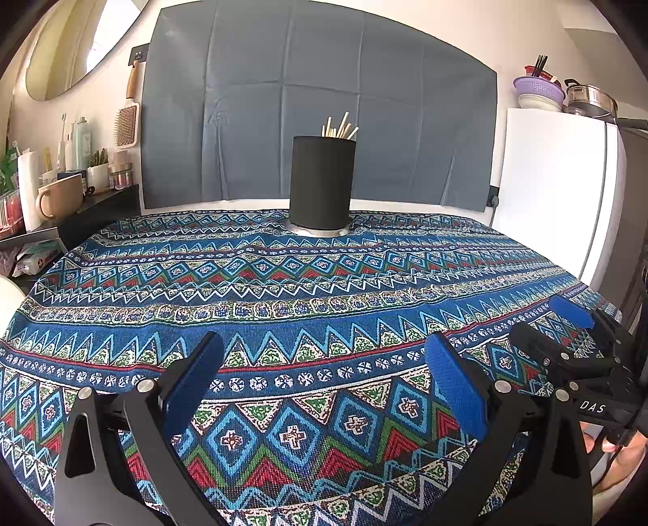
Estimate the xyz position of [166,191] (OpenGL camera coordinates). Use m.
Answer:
(-0.418, 0.195, -0.549)

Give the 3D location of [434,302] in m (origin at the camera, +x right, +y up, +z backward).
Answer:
(0.123, -0.042, -0.254)

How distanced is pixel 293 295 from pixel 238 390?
122mm

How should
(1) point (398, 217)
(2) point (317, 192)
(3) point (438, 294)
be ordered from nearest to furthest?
(3) point (438, 294) < (2) point (317, 192) < (1) point (398, 217)

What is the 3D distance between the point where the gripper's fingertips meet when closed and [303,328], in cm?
7.8

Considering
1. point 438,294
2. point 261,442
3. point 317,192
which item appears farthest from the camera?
point 317,192

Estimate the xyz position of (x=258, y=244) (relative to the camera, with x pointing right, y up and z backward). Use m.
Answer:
(-0.093, 0.028, -0.349)

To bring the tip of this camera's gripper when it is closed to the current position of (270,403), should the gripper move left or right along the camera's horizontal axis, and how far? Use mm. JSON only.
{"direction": "left", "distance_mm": 32}

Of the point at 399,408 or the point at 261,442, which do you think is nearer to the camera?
the point at 261,442

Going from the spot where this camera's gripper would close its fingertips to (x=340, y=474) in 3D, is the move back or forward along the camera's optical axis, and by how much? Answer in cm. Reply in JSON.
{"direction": "back", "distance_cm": 3.6}

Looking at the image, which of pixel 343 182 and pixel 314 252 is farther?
pixel 343 182

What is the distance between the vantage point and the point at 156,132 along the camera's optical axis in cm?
47.0

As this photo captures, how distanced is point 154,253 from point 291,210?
241 mm

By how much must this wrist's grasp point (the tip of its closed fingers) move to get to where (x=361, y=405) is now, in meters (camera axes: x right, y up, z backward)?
(0.025, -0.055, -0.008)

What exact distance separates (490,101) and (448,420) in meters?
1.045

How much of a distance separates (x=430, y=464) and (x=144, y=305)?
0.271 metres

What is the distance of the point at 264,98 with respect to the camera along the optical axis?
0.510 metres

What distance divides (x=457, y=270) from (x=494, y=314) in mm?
110

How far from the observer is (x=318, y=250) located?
361 millimetres

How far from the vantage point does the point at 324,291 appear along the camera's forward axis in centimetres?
26.2

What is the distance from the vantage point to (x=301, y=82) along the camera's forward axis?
0.512m

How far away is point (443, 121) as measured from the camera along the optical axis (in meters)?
0.640

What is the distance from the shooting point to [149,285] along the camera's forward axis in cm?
23.3

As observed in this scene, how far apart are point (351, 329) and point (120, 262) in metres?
0.324

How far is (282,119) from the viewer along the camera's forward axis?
1.796 feet

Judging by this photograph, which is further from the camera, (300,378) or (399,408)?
(300,378)

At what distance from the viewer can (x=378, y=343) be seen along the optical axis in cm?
19.4
